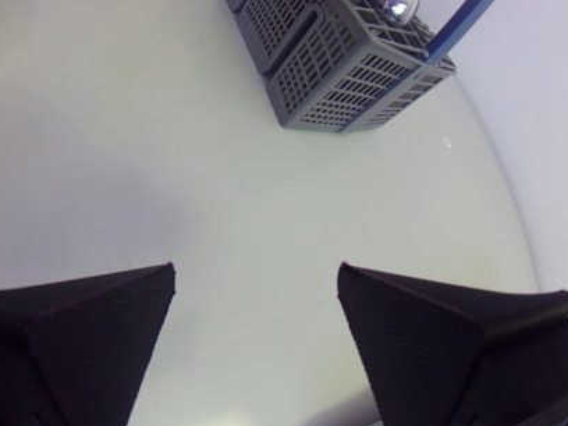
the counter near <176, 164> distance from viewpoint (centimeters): 20.7
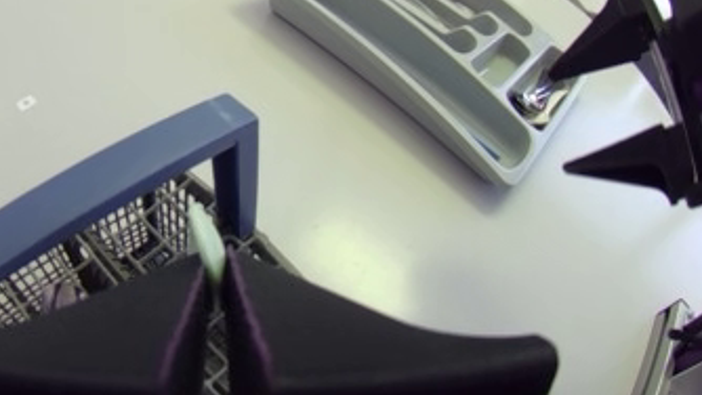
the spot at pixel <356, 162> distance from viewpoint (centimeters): 42.9
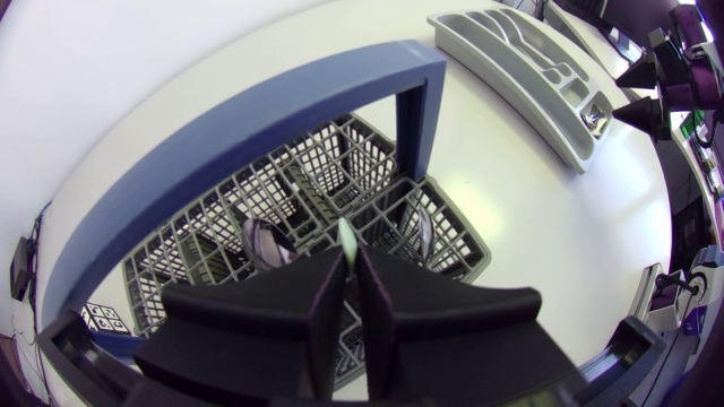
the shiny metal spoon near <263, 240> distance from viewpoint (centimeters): 11.0
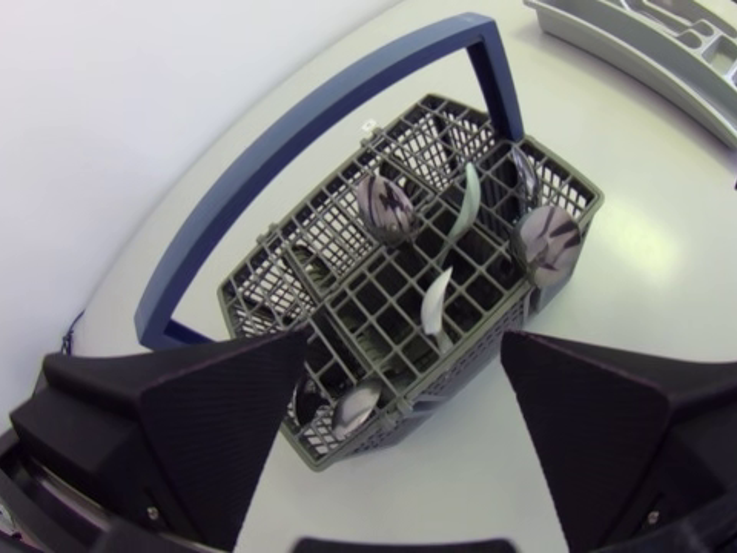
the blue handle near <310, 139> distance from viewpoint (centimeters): 11.0
